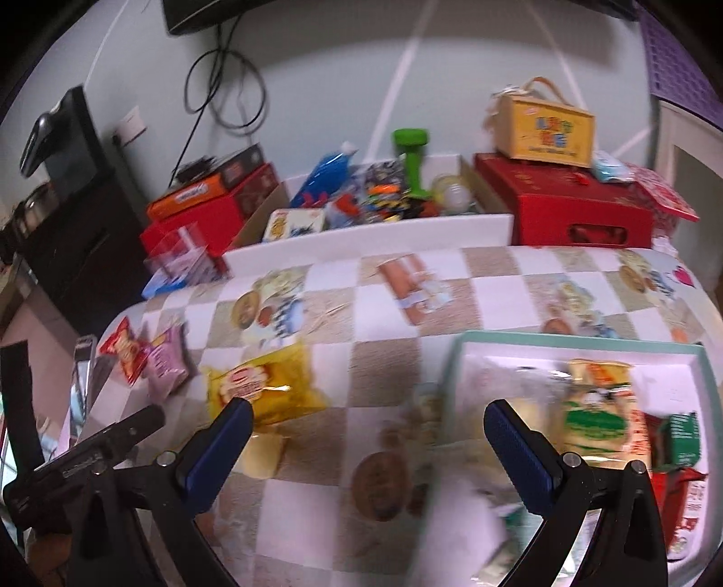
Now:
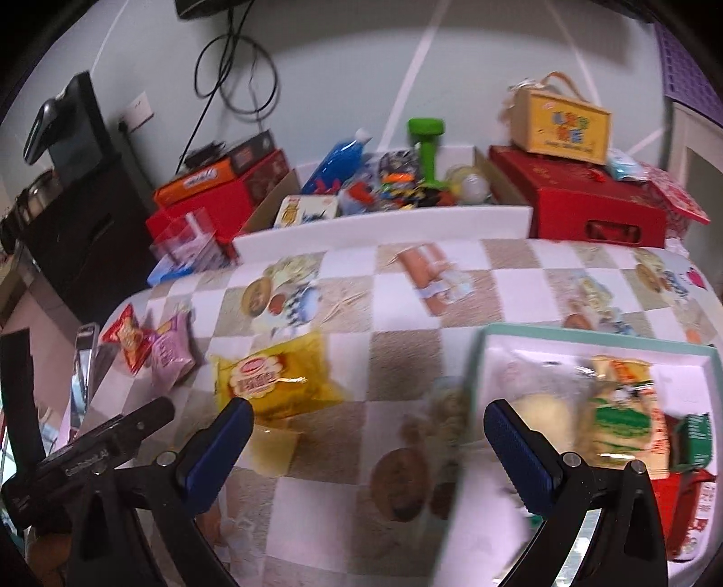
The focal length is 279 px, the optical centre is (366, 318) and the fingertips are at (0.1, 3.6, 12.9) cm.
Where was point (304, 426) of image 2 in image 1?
[290, 432]
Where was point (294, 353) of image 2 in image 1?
[280, 363]
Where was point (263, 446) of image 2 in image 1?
[252, 450]
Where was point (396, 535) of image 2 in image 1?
[377, 534]
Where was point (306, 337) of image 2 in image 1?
[291, 347]
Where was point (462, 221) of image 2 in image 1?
[443, 231]
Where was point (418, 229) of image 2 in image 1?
[400, 240]
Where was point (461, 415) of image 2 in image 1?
[437, 420]
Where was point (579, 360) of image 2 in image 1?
[557, 364]
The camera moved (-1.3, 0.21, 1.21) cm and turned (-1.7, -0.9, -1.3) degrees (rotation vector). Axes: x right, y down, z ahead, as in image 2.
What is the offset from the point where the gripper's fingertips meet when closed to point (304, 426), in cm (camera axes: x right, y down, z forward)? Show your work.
Match in image 1: (290, 432)
Lens distortion: too large to triangulate
Depth by eye ~ 20.1 cm
Right of the camera ~ -4.8 cm
Down from the camera ~ 8.4 cm
From the fingertips = (right, down, depth) - fingertips = (-4.8, 8.4, 20.1) - (0.1, 3.6, 12.9) = (-4.9, 4.8, 7.2) cm
Would closing now pinch that exact spot? no
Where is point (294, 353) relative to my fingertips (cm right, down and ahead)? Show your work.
Match in image 1: (280, 363)
Lens distortion: too large to triangulate
Depth by eye ~ 20.1 cm
Right of the camera = (x - centre x) * depth / focal length = (294 - 366) * 20.1 / 279 = -5.2 cm
Down from the camera = (y - centre y) * depth / focal length = (353 - 318) * 20.1 / 279 = 2.5 cm
From the fingertips = (right, down, depth) - fingertips = (-5.2, 2.5, 20.1) - (0.1, 3.6, 12.9) = (-5.3, -1.1, 7.2) cm
Would closing now pinch that exact spot? no
